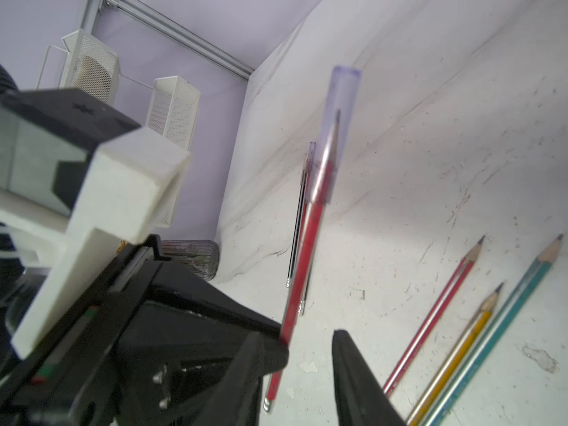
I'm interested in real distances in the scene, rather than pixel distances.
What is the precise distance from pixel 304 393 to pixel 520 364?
0.220m

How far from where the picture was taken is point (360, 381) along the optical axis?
0.222 ft

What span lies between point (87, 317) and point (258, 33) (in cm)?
68.1

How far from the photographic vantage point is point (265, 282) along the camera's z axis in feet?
1.361

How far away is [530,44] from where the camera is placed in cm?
15.8

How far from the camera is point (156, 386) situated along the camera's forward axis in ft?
0.383

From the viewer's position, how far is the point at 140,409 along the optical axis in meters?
0.120

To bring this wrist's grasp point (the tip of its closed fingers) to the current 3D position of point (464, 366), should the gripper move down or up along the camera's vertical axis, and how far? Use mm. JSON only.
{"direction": "down", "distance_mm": 47}

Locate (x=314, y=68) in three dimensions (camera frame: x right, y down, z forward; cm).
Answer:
(5.4, -23.4, 40.8)

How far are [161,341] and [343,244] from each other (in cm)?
20.8

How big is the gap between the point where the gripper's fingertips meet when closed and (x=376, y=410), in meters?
0.042

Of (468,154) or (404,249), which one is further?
(404,249)

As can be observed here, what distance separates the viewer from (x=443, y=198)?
0.189 m

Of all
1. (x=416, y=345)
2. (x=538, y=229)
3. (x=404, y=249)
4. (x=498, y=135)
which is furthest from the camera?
(x=404, y=249)

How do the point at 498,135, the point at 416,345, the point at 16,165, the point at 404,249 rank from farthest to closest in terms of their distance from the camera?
1. the point at 404,249
2. the point at 416,345
3. the point at 498,135
4. the point at 16,165

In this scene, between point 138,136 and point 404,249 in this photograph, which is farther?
point 404,249

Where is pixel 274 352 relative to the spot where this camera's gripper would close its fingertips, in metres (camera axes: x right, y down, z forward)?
(-0.010, 0.020, 0.033)

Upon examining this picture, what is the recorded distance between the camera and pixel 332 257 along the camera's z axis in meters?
0.285

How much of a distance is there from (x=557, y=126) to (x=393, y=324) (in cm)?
17.3

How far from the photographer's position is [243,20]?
577 millimetres

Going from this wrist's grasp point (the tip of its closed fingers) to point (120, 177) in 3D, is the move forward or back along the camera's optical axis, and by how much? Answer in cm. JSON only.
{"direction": "back", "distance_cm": 2.2}

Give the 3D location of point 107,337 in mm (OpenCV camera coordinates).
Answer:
(-74, 49, 105)

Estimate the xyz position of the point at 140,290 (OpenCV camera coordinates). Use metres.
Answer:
(-0.073, 0.037, 0.126)

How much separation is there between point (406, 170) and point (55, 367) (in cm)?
25.7

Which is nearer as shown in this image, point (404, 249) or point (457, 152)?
point (457, 152)

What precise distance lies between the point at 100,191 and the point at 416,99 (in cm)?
26.1

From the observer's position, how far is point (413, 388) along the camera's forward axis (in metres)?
0.185
